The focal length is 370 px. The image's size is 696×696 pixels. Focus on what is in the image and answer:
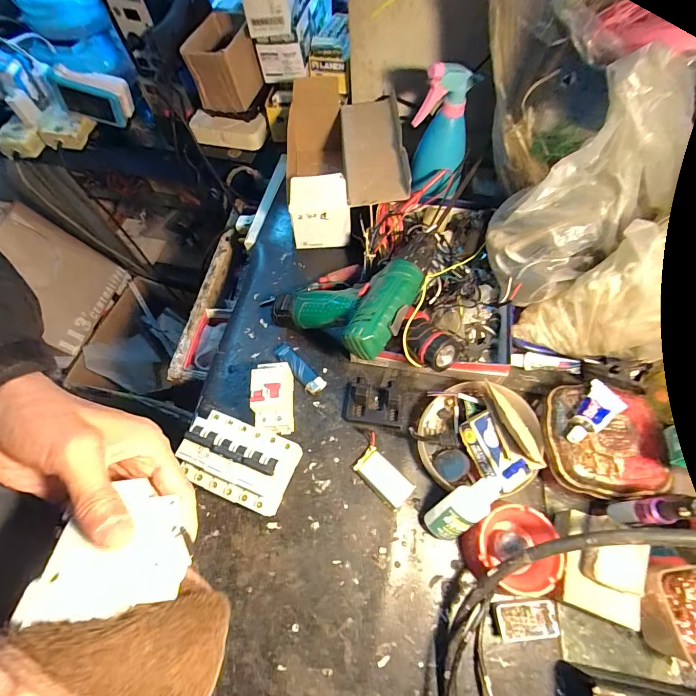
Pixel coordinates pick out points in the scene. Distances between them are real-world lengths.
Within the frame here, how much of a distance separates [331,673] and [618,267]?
1.611 ft

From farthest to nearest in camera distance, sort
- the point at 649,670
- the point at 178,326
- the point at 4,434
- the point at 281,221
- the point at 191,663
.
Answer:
the point at 178,326 → the point at 281,221 → the point at 649,670 → the point at 4,434 → the point at 191,663

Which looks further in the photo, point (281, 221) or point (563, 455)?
point (281, 221)

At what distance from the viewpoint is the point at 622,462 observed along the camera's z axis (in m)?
0.380

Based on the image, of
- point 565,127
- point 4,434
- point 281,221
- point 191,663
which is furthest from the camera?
point 281,221

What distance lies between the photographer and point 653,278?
352 millimetres

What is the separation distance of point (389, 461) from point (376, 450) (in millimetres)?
20

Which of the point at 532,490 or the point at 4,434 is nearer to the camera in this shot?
the point at 4,434

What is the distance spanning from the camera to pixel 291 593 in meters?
0.385

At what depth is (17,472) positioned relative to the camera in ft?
0.782

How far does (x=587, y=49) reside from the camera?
1.082ft

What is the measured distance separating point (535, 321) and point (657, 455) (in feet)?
0.603

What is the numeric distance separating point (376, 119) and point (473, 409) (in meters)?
0.510

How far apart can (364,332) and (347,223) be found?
0.228 m

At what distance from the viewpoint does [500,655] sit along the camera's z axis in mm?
361

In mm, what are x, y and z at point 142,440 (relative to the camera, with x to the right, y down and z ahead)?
(-143, 64, 260)

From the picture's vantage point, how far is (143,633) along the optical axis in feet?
0.599

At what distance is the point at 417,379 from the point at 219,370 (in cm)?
26.5

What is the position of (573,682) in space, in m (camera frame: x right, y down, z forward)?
(0.209, 0.311, 0.348)

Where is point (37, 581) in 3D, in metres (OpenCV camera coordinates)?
(-0.161, 0.121, 0.194)

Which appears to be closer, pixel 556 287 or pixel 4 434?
pixel 4 434

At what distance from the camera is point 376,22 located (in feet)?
1.840

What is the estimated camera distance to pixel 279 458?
38.1 cm
